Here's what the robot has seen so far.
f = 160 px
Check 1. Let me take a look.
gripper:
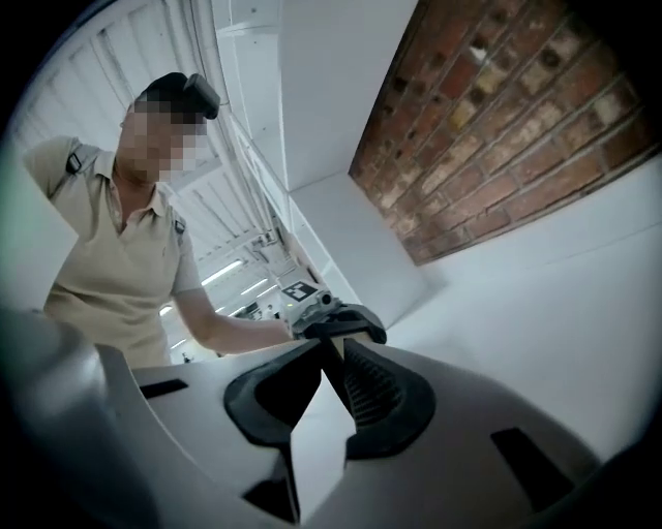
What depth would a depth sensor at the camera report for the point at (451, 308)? About 28.8 cm.
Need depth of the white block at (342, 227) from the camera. 45.5 cm or so.
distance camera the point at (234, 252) Estimated at 331.9 cm.
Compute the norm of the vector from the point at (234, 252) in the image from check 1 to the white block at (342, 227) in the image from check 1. About 372.6 cm, straight-line.
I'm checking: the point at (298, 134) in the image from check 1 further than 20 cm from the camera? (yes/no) Yes
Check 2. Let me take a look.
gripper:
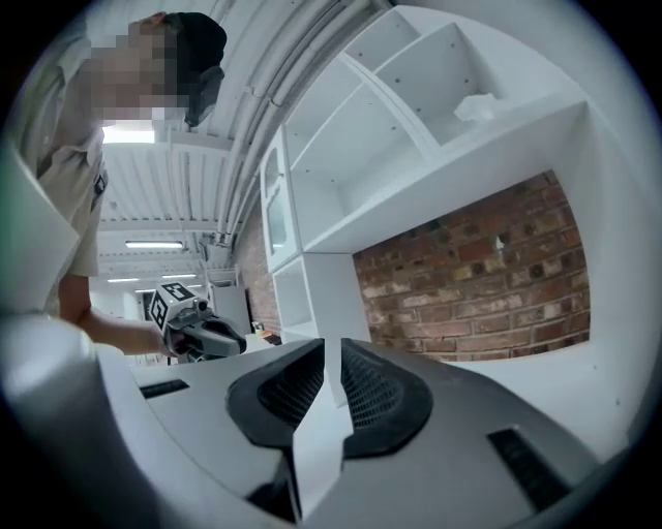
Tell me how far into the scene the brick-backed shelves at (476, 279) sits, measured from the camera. About 37.1 cm.
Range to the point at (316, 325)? About 43.1 cm from the camera.
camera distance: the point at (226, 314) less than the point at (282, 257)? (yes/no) No
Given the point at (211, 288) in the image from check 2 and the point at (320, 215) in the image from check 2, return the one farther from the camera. The point at (211, 288) in the image from check 2 sits farther back.
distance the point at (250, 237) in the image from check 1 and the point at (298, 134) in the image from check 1 My estimate is 345.9 cm.
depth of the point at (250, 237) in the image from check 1 Somewhere near 321.0 cm.
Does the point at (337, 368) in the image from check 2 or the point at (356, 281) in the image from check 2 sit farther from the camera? The point at (356, 281) in the image from check 2 is farther.
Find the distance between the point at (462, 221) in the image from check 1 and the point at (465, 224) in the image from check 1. My estimate is 1.0 cm.
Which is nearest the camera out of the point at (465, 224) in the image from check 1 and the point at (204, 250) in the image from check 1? The point at (465, 224) in the image from check 1.
